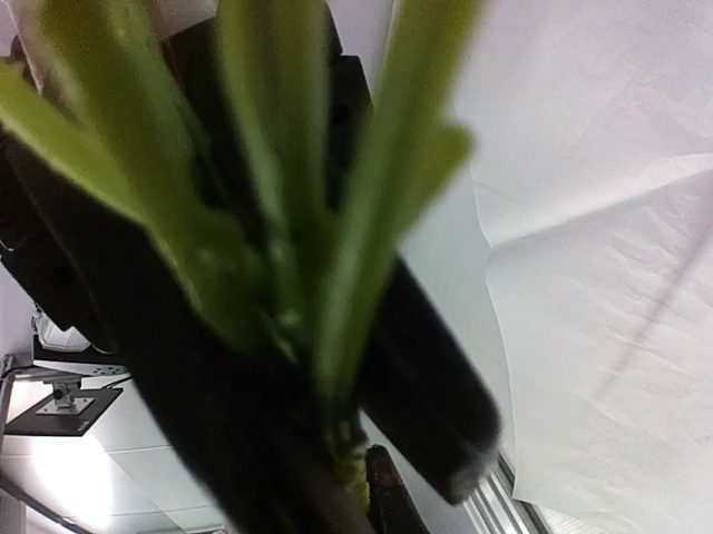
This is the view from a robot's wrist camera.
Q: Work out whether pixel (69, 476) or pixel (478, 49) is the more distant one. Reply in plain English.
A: Pixel (69, 476) sits farther back.
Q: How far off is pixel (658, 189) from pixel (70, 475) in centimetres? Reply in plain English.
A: That's roughly 237.3cm.
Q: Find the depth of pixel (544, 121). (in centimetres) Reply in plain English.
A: About 25.9cm.
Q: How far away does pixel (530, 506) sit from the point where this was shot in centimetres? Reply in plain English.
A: It's roughly 29.7cm from the lens.
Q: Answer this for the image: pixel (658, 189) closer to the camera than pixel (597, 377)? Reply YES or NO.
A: YES
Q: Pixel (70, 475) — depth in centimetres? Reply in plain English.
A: It's 144.5cm away.
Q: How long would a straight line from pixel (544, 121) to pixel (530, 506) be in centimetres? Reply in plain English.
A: Close to 35.2cm.
